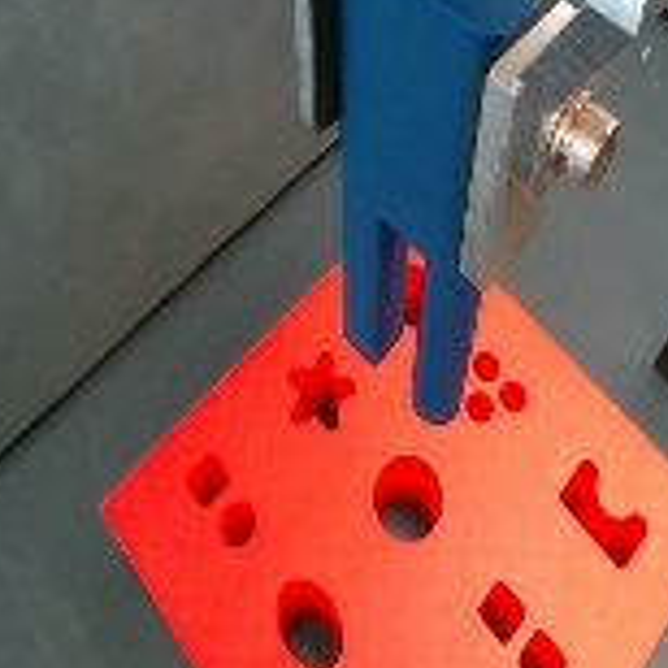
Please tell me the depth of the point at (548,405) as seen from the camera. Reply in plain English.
Its depth is about 37.2cm.
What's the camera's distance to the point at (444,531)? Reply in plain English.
The point at (444,531) sits about 34.6cm away.
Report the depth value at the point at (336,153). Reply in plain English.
I'd estimate 51.5cm.
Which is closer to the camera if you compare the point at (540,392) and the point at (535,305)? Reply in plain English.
Closer: the point at (540,392)
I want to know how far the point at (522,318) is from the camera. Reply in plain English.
Depth: 39.4cm.
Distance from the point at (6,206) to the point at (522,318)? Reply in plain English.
About 30.5cm apart.
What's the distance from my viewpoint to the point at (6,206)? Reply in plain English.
The camera is 40.2cm from the point at (6,206).
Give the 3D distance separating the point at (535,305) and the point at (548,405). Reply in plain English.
I'd say 9.8cm.
